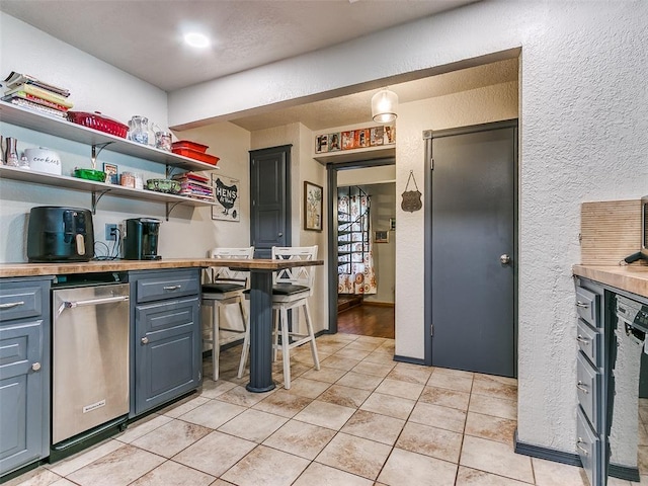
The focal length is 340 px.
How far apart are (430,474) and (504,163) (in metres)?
2.34

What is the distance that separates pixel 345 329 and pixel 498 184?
2604 mm

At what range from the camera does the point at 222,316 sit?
11.4 ft

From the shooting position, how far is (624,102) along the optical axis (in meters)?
1.55

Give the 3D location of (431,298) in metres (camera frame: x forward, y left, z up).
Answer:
(3.05, -0.97, -0.50)

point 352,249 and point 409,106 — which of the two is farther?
point 352,249

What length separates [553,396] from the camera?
1669mm

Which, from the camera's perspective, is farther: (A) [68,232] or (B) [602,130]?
(A) [68,232]

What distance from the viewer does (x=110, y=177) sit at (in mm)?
2455

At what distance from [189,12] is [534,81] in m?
1.90

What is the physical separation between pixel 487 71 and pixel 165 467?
128 inches

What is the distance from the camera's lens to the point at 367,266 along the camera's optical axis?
623 cm

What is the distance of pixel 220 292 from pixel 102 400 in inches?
42.2

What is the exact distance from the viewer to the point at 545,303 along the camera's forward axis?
169cm

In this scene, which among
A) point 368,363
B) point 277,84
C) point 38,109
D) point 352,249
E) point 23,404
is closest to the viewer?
point 23,404

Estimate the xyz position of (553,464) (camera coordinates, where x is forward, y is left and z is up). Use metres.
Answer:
(1.63, -1.11, -1.07)

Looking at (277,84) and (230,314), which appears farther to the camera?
(230,314)

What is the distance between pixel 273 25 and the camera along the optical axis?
204cm

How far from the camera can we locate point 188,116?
2848mm

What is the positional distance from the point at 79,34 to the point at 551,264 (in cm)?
307

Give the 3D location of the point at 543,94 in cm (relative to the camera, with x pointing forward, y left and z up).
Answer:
(169, -109, 74)

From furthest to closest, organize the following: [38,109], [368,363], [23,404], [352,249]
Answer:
1. [352,249]
2. [368,363]
3. [38,109]
4. [23,404]

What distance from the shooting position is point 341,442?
1.81 m
